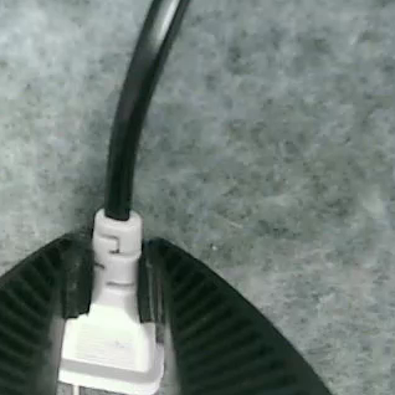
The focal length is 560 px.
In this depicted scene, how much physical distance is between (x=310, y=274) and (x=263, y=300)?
0.012 m

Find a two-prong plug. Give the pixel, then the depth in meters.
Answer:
(110,343), 0.120 meters

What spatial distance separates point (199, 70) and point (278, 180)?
2.9cm

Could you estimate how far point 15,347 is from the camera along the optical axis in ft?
0.292

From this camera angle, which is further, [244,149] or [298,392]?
[244,149]

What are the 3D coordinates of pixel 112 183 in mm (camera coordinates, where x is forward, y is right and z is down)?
(106, -16, -3)

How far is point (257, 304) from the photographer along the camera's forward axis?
13.1 centimetres

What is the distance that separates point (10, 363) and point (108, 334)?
3.4 cm

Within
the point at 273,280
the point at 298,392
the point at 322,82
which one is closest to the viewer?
the point at 298,392

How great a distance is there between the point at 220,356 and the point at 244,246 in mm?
36

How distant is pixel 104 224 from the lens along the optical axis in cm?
10.9

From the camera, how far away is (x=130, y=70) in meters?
0.095

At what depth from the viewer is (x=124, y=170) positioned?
0.341 ft

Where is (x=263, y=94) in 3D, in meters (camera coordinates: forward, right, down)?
(0.107, 0.013, -0.020)

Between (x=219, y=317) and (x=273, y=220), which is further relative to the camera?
(x=273, y=220)

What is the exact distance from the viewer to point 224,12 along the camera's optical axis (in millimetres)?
100

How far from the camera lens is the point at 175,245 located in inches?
4.80

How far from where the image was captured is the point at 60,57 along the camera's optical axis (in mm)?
102
